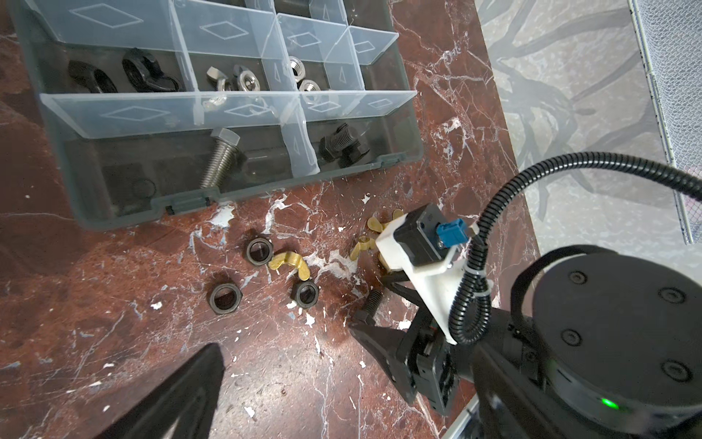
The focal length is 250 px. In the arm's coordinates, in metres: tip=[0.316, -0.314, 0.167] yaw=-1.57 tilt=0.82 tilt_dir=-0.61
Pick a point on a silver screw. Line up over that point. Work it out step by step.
Silver screw: pixel (220, 159)
Going straight down, the gripper lands at: (255, 306)
Gap right in the image ≈ -0.040 m
Gap up in the image ≈ 0.115 m
Image right, in the arm's axes = (cos(yaw), sin(yaw)) = (cos(-1.57), sin(-1.57)) = (0.001, -1.000)
Image up, in the arm's axes = (-sin(yaw), cos(yaw)) = (1.000, 0.001)
Move = gap right * image right + gap up * image up = -0.040 * (0.001, -1.000) + 0.115 * (1.000, 0.001) = (0.115, 0.040) m
Target = tip + move = (0.316, -0.314) + (0.115, 0.040) = (0.431, -0.274) m
Length of the move = sqrt(0.115^2 + 0.040^2) = 0.122 m
Lined up before the move (within 0.02 m)? 0.122 >= 0.02, so no
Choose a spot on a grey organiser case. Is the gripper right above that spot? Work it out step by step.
Grey organiser case: pixel (114, 205)
Going straight down, the gripper lands at: (255, 306)
Gap right in the image ≈ -0.104 m
Gap up in the image ≈ 0.074 m
Image right, in the arm's axes = (cos(yaw), sin(yaw)) = (cos(-1.57), sin(-1.57)) = (0.001, -1.000)
Image up, in the arm's axes = (-sin(yaw), cos(yaw)) = (1.000, 0.001)
Move = gap right * image right + gap up * image up = -0.104 * (0.001, -1.000) + 0.074 * (1.000, 0.001) = (0.074, 0.104) m
Target = tip + move = (0.316, -0.314) + (0.074, 0.104) = (0.390, -0.210) m
Length of the move = sqrt(0.074^2 + 0.104^2) = 0.128 m
Lined up (within 0.02 m)? 0.128 >= 0.02, so no
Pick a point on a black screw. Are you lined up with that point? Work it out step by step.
Black screw: pixel (341, 146)
Going straight down, the gripper lands at: (255, 306)
Gap right in the image ≈ 0.071 m
Gap up in the image ≈ 0.151 m
Image right, in the arm's axes = (cos(yaw), sin(yaw)) = (cos(-1.57), sin(-1.57)) = (0.001, -1.000)
Image up, in the arm's axes = (-sin(yaw), cos(yaw)) = (1.000, 0.001)
Move = gap right * image right + gap up * image up = 0.071 * (0.001, -1.000) + 0.151 * (1.000, 0.001) = (0.151, -0.071) m
Target = tip + move = (0.316, -0.314) + (0.151, -0.071) = (0.467, -0.385) m
Length of the move = sqrt(0.151^2 + (-0.071)^2) = 0.167 m
Lined up (within 0.02 m)? 0.167 >= 0.02, so no
